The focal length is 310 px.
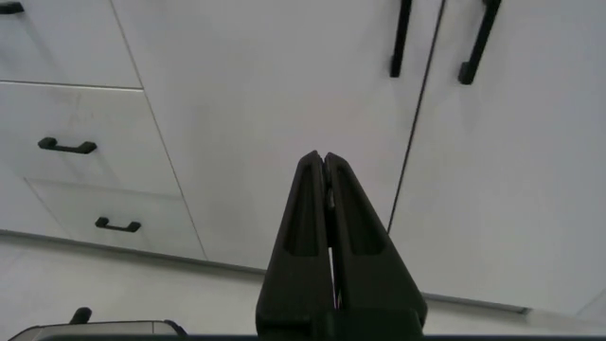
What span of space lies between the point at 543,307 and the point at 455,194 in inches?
14.03

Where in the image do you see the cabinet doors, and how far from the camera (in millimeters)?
(283, 113), 432 millimeters

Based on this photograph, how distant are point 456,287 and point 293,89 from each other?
1.655 feet

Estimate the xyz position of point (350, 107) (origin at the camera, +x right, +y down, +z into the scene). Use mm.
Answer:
(66, -84, 408)

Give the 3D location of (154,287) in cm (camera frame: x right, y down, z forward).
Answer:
(-36.6, 29.0, 77.6)

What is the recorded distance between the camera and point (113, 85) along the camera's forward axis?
456mm

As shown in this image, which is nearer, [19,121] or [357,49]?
[357,49]

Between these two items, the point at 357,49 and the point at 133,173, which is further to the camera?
the point at 133,173

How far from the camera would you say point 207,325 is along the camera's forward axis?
70.6 centimetres

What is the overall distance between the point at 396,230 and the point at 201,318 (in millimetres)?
495

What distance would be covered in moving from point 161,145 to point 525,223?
59.4 cm

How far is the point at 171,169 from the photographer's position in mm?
544

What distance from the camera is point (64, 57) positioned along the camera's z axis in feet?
1.45

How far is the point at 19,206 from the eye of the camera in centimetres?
72.6

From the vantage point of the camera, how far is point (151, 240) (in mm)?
705

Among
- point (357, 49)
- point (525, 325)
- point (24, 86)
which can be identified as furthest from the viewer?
point (525, 325)

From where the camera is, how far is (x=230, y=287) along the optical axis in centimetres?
76.4

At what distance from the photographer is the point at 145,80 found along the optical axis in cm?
44.1
